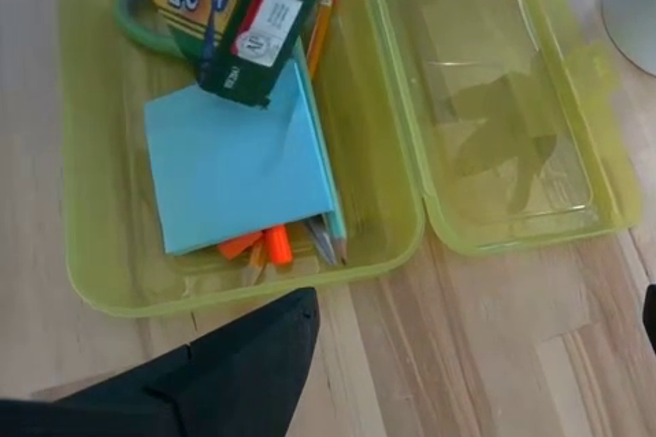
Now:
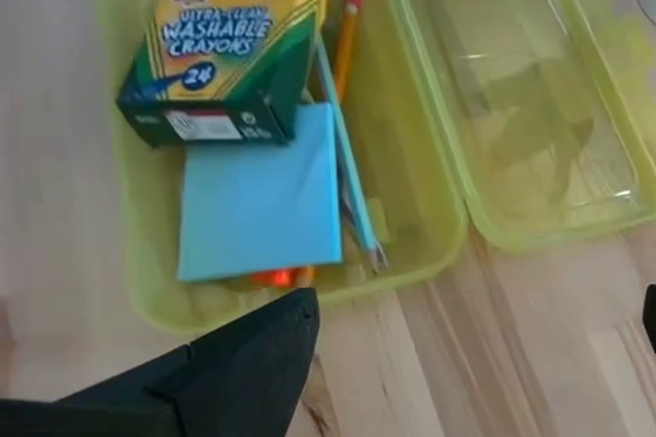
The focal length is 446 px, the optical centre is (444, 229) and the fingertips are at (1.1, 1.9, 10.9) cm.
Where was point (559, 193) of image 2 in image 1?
[518, 203]
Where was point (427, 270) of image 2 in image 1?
[382, 266]
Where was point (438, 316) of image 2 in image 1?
[389, 314]
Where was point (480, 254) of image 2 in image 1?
[435, 255]
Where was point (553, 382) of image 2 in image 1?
[498, 387]
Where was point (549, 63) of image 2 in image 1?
[518, 78]
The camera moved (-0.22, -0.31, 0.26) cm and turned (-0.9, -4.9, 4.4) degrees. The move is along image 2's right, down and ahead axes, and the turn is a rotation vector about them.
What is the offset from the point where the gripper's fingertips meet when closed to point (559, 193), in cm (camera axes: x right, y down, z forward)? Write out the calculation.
Same point in image 1: (518, 203)
Lens distortion: small
Without the rotation = (518, 203) rotated by (0.9, 4.9, -4.4) degrees = (555, 188)
Parallax in y = 188 − 193 = -5 px, too small to triangulate
Estimated depth ≈ 25.7 cm
Right of the camera = (x − centre x) × depth / focal length = (559 − 444) × 25.7 / 446 = 6.6 cm
Down from the camera = (y − centre y) × depth / focal length = (193 − 229) × 25.7 / 446 = -2.1 cm
Offset = (right, down, depth) − fingertips = (6.6, -2.1, 25.7) − (1.1, 1.9, 10.9) = (5.5, -4.0, 14.8) cm
Between the fingers? no
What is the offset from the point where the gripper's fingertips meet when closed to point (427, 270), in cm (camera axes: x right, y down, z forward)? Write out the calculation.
Same point in image 1: (382, 266)
Lens distortion: small
Without the rotation = (382, 266) rotated by (0.9, 4.9, -4.4) degrees = (423, 262)
Parallax in y = 262 − 270 = -8 px, too small to triangulate
Estimated depth ≈ 20.4 cm
Right of the camera = (x − centre x) × depth / focal length = (427 − 444) × 20.4 / 446 = -0.8 cm
Down from the camera = (y − centre y) × depth / focal length = (270 − 229) × 20.4 / 446 = 1.9 cm
Offset = (right, down, depth) − fingertips = (-0.8, 1.9, 20.4) − (1.1, 1.9, 10.9) = (-1.9, 0.0, 9.5) cm
Between the fingers? no
